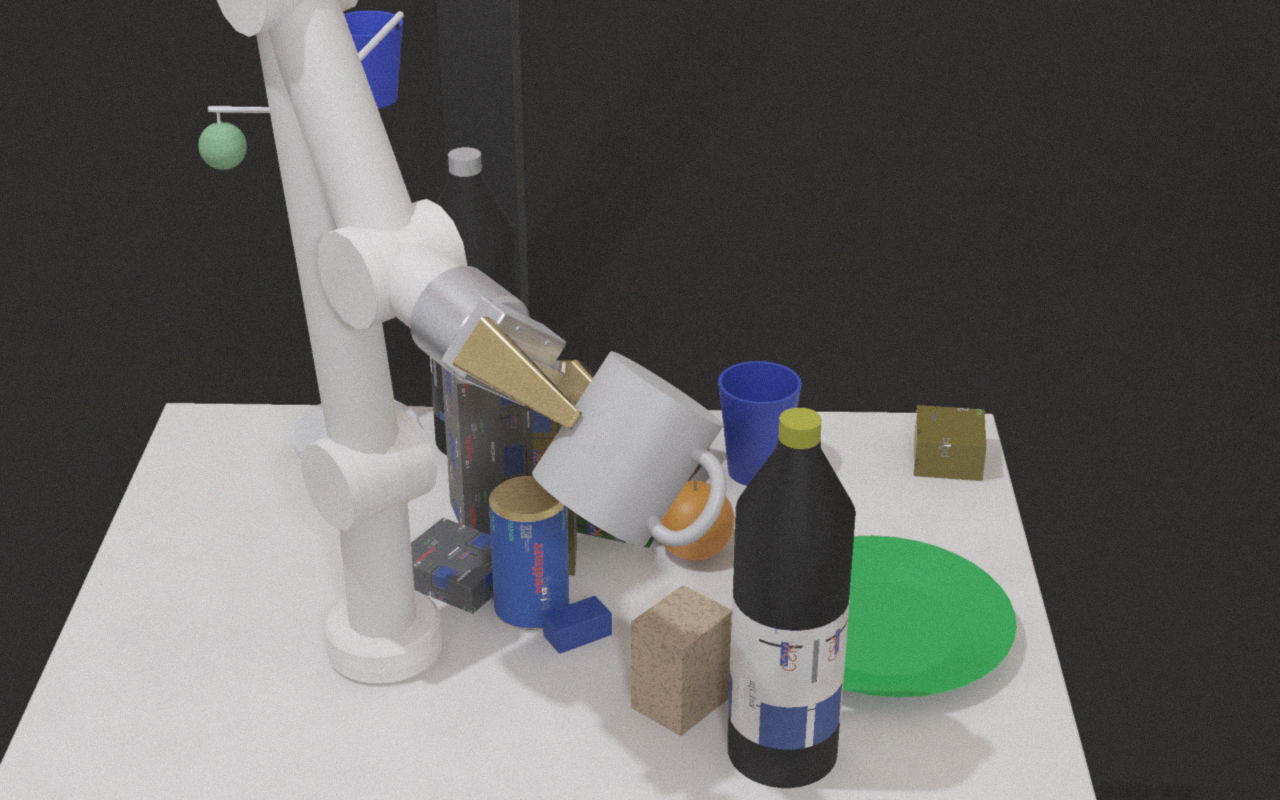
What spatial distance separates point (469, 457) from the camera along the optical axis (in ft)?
5.511

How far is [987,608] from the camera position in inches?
63.62

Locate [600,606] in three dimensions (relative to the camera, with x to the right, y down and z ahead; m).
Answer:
(-0.034, 0.178, 1.599)

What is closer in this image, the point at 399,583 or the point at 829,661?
the point at 829,661

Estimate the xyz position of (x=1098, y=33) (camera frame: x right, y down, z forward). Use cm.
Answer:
(118.2, -94.5, 479.0)

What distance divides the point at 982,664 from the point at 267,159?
288.2 centimetres

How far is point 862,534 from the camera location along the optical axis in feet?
5.694

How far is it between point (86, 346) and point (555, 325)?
0.855 meters

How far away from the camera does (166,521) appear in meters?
1.751

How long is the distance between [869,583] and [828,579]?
32.5cm

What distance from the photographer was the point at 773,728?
4.642ft

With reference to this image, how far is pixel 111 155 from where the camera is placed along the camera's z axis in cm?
411.6

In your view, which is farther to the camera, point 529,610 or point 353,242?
point 529,610

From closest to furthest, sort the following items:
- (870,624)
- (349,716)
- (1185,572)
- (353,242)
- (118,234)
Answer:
1. (353,242)
2. (349,716)
3. (870,624)
4. (1185,572)
5. (118,234)

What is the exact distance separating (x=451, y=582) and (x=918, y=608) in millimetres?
411

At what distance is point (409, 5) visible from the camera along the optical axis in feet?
16.278

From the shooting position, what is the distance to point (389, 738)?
149.3cm
